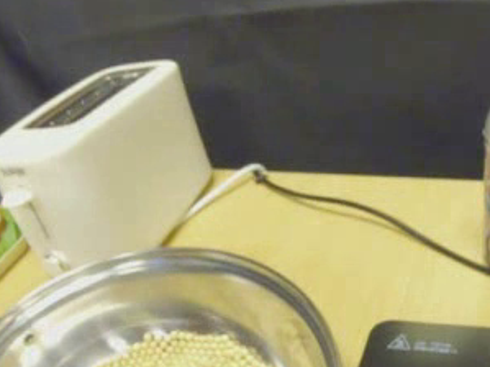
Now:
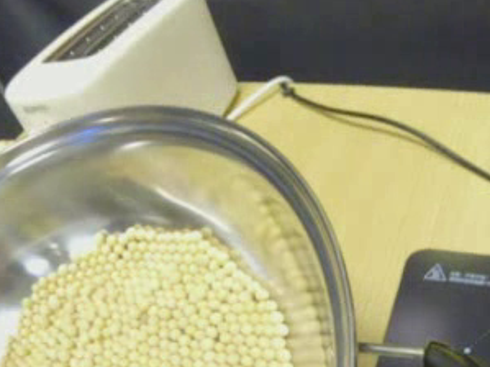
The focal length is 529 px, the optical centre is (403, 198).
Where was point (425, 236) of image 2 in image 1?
[390, 310]
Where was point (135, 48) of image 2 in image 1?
[111, 122]
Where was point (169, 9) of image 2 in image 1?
[147, 87]
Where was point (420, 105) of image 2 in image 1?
[389, 192]
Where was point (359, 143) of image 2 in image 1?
[329, 228]
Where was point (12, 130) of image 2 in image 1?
out of view
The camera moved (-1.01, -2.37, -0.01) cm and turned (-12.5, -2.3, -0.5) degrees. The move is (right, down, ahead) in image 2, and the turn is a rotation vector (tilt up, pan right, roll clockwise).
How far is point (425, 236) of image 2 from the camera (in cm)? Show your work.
Match in image 1: (390, 310)
Lens distortion: too large to triangulate
Depth ≈ 43.3 cm
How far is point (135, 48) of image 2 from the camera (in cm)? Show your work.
Match in image 1: (111, 122)
Lens distortion: too large to triangulate
Depth ≈ 38.5 cm
